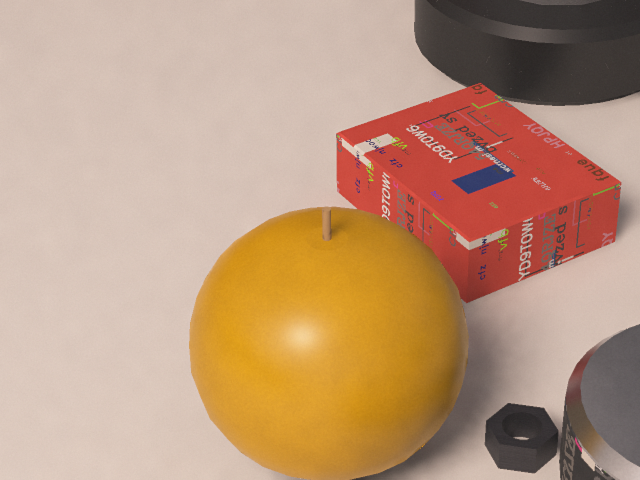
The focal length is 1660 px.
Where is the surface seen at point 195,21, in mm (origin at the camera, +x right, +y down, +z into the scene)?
(-56, -97, 743)

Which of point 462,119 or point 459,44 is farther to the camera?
point 459,44

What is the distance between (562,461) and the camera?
49.0 centimetres

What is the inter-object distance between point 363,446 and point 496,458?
0.190ft

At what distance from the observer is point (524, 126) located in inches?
24.19

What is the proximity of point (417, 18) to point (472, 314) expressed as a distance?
18.4 centimetres

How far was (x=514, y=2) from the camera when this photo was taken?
0.678 meters

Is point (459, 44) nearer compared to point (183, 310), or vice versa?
point (183, 310)

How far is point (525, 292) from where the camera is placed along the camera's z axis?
0.578 metres

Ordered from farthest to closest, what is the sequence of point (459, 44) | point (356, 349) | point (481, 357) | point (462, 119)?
point (459, 44) > point (462, 119) > point (481, 357) > point (356, 349)

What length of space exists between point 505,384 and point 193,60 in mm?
244

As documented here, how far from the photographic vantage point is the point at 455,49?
0.682 meters

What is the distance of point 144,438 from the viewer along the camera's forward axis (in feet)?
1.705

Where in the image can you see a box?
[479,188]

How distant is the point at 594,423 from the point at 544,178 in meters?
0.137

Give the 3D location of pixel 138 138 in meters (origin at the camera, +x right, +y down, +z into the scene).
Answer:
(-0.072, -0.040, 0.663)

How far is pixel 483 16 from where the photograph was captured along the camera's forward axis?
66.9cm

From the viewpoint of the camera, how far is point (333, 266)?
0.465m
